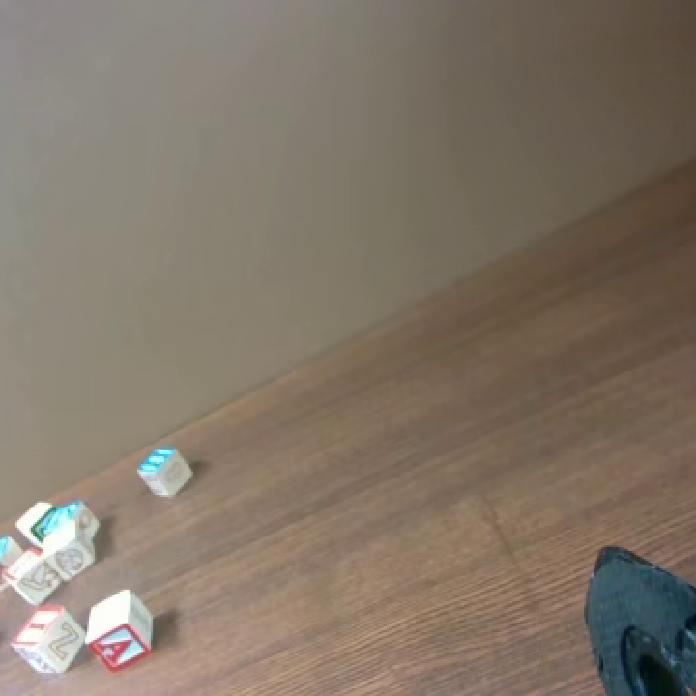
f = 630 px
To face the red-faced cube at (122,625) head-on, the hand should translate 3.9 inches to the left and 9.4 inches down.
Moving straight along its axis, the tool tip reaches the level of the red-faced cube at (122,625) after 7.9 inches.
